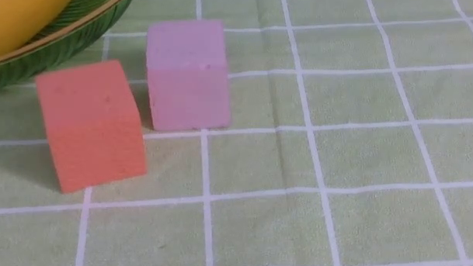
Query: Can you tell whether the orange cube is broader than 1 cm?
Result: Yes.
Query: How far away does the orange cube sit from the point where this was shot? Reply in plain English.
Result: It's about 27.0 cm away.
